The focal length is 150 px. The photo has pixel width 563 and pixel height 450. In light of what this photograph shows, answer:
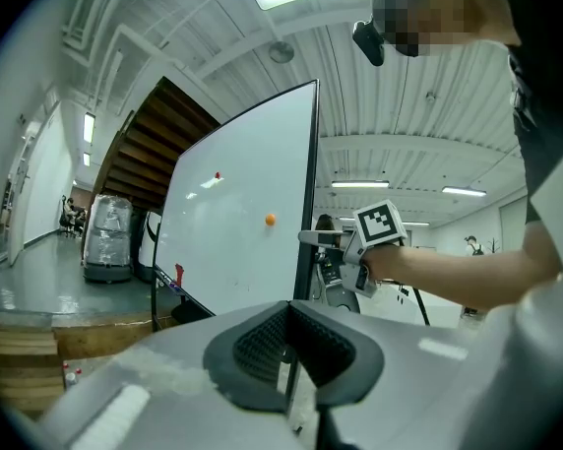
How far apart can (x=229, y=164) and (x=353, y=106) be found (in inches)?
72.23

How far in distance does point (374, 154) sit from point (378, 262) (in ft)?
8.955

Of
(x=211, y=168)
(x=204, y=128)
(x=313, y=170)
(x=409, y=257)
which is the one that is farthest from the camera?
(x=204, y=128)

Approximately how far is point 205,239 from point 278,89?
1.850 meters

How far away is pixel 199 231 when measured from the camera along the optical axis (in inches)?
22.69

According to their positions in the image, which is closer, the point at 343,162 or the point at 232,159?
the point at 232,159

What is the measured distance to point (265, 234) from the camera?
388 millimetres

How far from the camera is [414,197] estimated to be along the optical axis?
291.8 centimetres

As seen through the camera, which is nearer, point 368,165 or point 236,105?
point 236,105

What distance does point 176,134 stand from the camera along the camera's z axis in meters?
1.717

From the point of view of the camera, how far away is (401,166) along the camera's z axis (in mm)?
2259

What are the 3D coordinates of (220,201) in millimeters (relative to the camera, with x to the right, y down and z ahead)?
(-226, -88, 528)

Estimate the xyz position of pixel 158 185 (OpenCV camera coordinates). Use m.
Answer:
(-2.347, -0.749, 2.327)

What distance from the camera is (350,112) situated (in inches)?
59.56

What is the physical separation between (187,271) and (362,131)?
2.507 metres

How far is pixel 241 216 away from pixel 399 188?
4051 mm

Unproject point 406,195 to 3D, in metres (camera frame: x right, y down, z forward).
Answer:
(3.064, -0.717, 2.952)

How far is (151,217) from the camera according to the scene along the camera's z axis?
5.664 ft

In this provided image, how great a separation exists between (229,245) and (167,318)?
1.226 metres

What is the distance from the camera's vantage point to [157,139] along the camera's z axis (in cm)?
165.3

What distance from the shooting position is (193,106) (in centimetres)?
147.6

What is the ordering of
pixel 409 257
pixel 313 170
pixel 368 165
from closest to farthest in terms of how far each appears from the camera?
1. pixel 409 257
2. pixel 313 170
3. pixel 368 165

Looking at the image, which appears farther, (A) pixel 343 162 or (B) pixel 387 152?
(A) pixel 343 162
